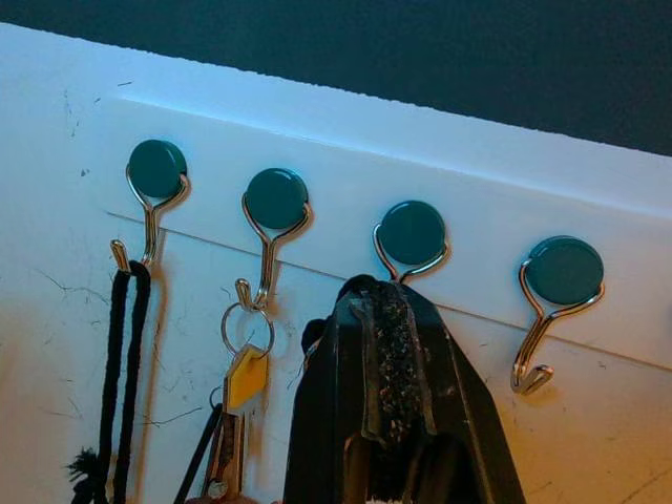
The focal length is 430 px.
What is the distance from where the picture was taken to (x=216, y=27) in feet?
0.452

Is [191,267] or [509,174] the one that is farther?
[191,267]

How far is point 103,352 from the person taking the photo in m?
0.160

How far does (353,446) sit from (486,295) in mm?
76

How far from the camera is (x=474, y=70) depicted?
0.406ft

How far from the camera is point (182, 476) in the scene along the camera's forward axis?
0.535 feet

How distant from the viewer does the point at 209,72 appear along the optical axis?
5.52 inches

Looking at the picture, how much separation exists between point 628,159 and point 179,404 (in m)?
0.166

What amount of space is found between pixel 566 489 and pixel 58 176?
0.201 meters

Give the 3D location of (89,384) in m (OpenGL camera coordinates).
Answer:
(-0.095, -0.053, -0.163)

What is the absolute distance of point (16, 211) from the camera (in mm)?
159

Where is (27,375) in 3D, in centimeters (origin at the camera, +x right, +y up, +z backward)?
(-12.2, -5.1, -16.7)

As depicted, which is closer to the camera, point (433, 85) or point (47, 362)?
point (433, 85)

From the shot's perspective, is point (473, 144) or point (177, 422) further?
point (177, 422)

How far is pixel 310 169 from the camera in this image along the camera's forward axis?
133 millimetres

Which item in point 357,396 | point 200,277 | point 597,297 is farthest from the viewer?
point 200,277

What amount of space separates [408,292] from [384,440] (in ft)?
0.128

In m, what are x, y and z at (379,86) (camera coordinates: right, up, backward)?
(0.013, 0.049, -0.129)

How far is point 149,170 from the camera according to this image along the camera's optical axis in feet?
0.458

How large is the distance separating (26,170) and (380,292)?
144 mm

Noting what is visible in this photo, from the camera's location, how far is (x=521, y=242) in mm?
123

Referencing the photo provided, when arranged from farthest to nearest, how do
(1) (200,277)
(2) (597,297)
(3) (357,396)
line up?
1. (1) (200,277)
2. (2) (597,297)
3. (3) (357,396)

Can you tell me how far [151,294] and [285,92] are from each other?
3.30 inches
